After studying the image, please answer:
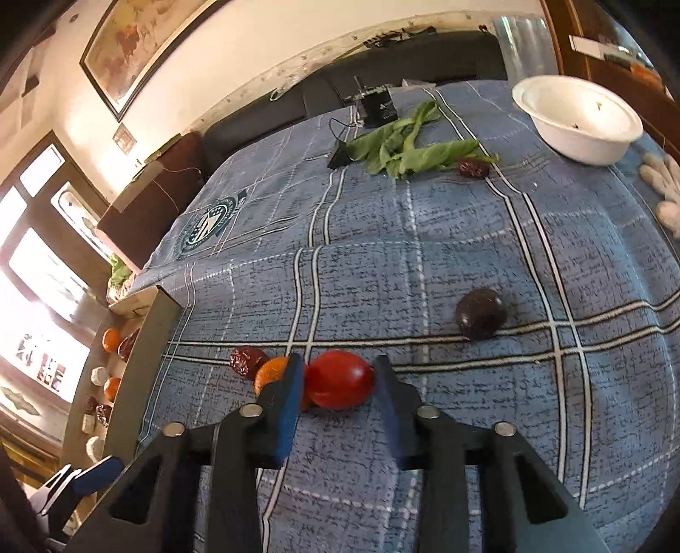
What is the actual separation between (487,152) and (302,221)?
19.7cm

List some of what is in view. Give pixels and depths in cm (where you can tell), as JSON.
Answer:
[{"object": "white bowl", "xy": [578, 117]}, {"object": "dark round fruit", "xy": [480, 313], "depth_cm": 10.8}, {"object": "red tomato", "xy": [340, 379], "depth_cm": 11.2}, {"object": "red date", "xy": [246, 361], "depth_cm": 15.4}]

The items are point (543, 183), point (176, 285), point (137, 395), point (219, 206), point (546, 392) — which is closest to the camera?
point (546, 392)

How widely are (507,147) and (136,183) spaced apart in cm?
172.5

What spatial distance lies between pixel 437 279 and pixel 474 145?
0.514 feet

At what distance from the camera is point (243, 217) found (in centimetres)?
31.6

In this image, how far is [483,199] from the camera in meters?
0.158

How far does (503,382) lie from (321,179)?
269mm

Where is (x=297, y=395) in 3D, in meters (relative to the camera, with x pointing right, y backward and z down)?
(-0.015, -0.094, 0.039)

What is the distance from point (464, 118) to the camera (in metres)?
0.254

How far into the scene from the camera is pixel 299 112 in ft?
3.420

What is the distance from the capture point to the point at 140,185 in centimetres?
113.5

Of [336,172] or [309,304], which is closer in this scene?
[309,304]

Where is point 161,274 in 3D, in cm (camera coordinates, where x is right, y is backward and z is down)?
(-27.4, -34.3, -3.0)

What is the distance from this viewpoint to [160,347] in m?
0.222

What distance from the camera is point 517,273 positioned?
12.2 cm

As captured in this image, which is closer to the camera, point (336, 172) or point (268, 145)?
point (336, 172)

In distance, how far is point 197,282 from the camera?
0.801 feet
